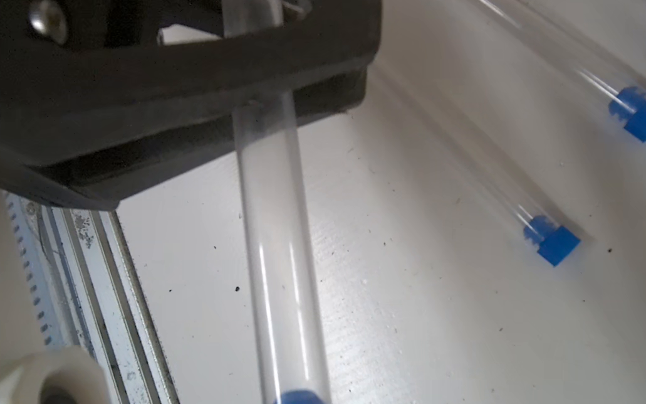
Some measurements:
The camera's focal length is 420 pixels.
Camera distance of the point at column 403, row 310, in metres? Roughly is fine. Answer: 0.23 m
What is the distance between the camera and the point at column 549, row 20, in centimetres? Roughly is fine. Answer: 21 cm
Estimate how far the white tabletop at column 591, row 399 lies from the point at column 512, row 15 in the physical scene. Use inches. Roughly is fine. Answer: 7 in
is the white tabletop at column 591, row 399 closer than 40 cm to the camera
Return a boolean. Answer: true
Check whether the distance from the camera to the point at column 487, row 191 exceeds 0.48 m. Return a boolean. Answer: false
